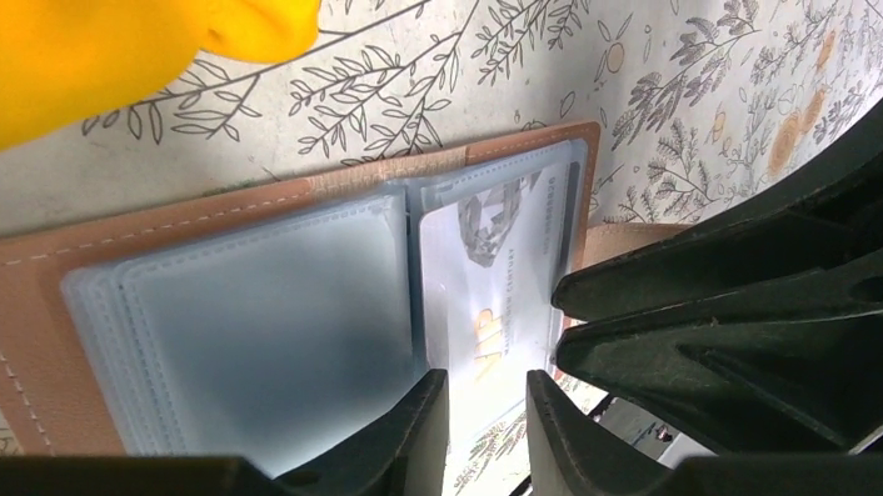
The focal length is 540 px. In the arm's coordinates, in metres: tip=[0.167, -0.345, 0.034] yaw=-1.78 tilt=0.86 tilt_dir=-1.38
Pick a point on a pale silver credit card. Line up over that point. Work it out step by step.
Pale silver credit card: at (488, 300)
Where the gripper would land: (446, 347)
Offset right in the image ≈ 0.019 m
Offset up in the image ≈ 0.007 m
Image right, in the arm's axes = (cos(yaw), sin(yaw)) = (cos(-1.78), sin(-1.78)) = (-0.208, -0.978)
Image up, in the arm's axes = (-sin(yaw), cos(yaw)) = (0.978, -0.208)
Move = offset right * image right + offset up * image up = 0.019 * (-0.208, -0.978) + 0.007 * (0.978, -0.208) = (0.003, -0.020) m
Goal = tip + move = (0.167, -0.345) + (0.003, -0.020) = (0.170, -0.365) m
Distance to move = sqrt(0.003^2 + (-0.020)^2) = 0.02022 m
Lined up before moving (within 0.02 m)? 0.02022 >= 0.02, so no
